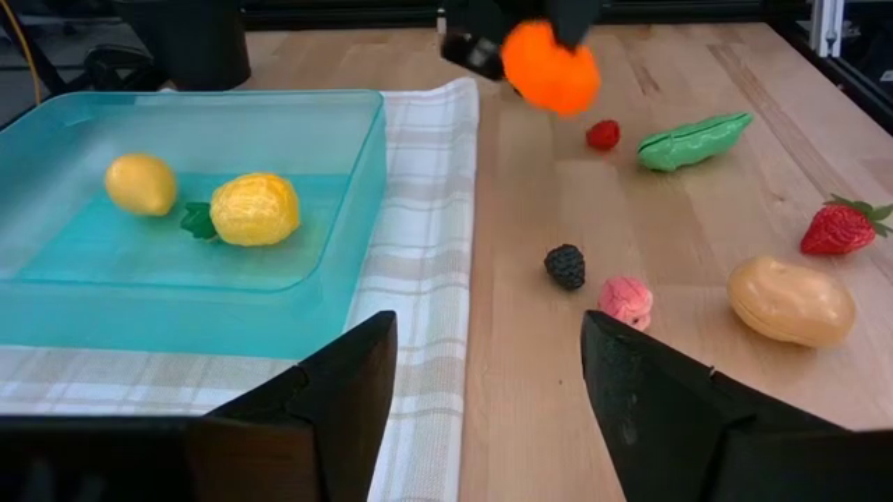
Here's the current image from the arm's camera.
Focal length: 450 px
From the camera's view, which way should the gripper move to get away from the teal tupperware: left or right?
right
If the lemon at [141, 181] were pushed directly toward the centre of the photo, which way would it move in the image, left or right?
right
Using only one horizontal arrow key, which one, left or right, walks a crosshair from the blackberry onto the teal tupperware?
left
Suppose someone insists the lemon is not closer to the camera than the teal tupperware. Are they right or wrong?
right
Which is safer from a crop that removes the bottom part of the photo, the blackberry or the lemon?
the lemon
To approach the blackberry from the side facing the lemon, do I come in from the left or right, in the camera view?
left
